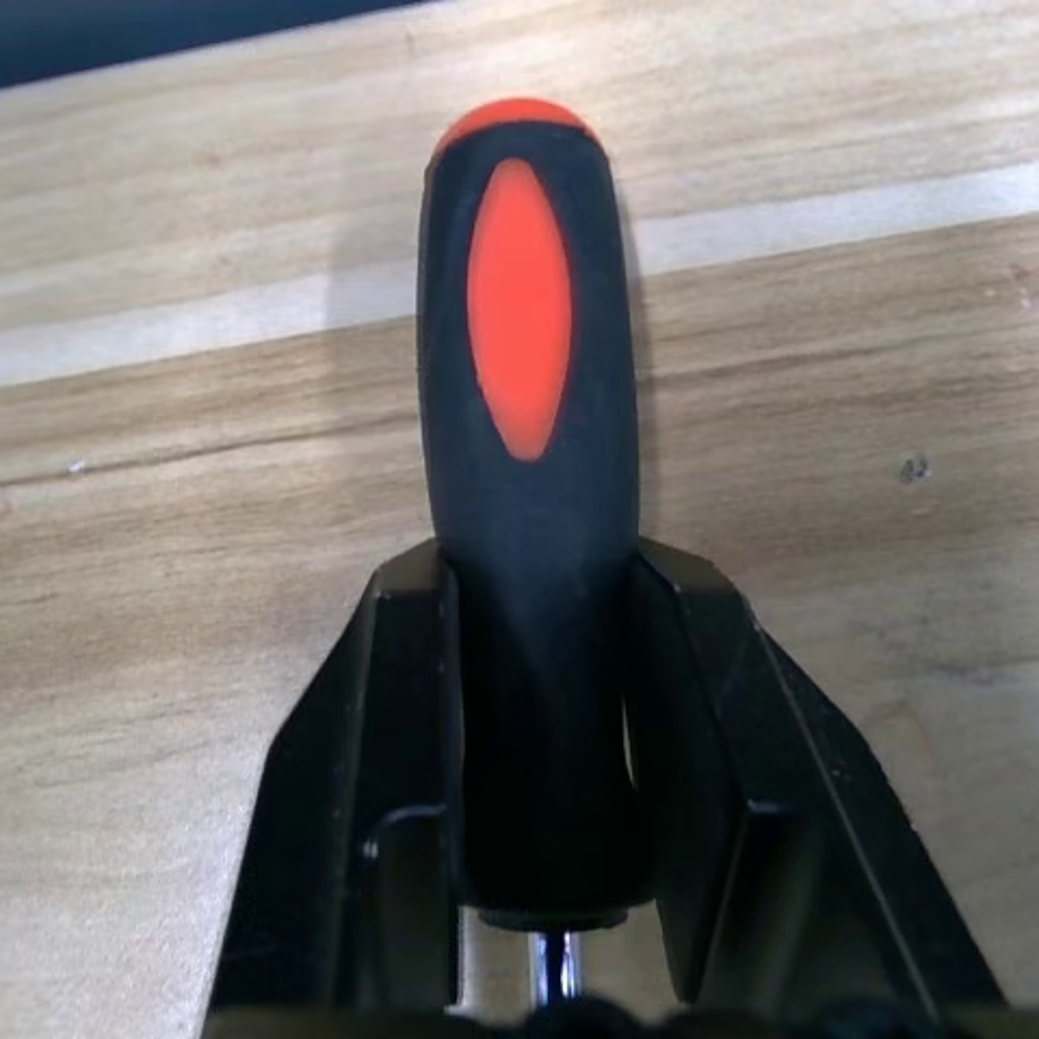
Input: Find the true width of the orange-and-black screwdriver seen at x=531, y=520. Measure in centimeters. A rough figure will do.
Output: Best guess: 2 cm.
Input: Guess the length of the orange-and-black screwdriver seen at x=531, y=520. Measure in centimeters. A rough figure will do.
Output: 9 cm, roughly.
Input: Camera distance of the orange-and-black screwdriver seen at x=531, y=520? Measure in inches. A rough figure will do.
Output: It's roughly 4 in from the lens.
